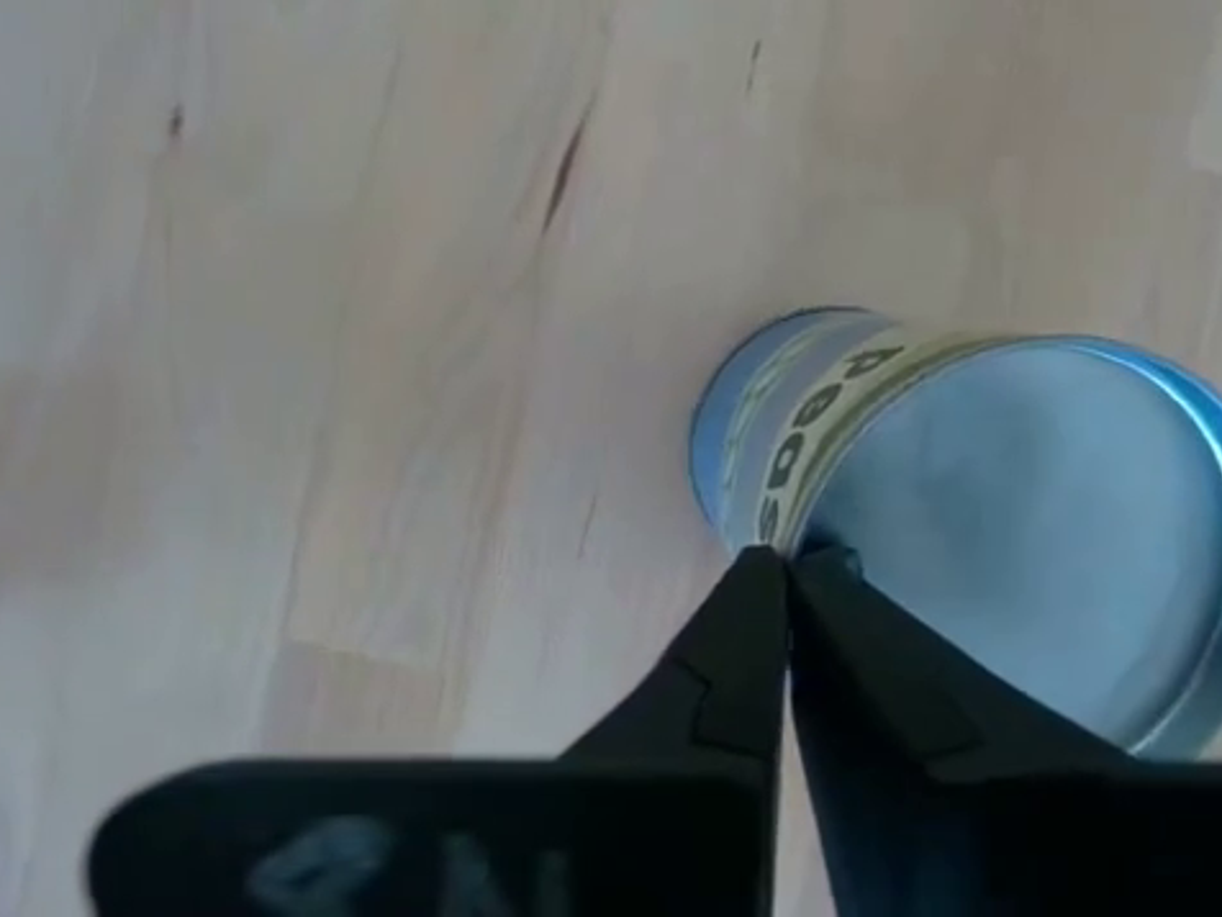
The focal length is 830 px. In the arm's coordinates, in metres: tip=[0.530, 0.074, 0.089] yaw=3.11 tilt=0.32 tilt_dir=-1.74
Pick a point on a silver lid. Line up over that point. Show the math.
Silver lid: pixel (1033, 545)
Where the gripper would land: (724, 519)
Offset right in the picture ≈ 0.038 m
Offset up in the picture ≈ 0.005 m (measured parallel to the ground, though from here the point appears below the landing spot)
Picture right, in the arm's axes = (cos(yaw), sin(yaw)) = (cos(3.11), sin(3.11)) = (-1.000, 0.032)
Picture up, in the arm's axes = (-sin(yaw), cos(yaw)) = (-0.032, -1.000)
Move = offset right · picture right + offset up · picture up = 0.038 · (-1.000, 0.032) + 0.005 · (-0.032, -1.000) = (-0.038, -0.004) m
New position = tip + move = (0.530, 0.074) + (-0.038, -0.004) = (0.492, 0.070) m
Length of the move = √((-0.038)² + (-0.004)²) = 0.038 m
Already lined up (within 0.02 m)? 0.038 ≥ 0.02, so no
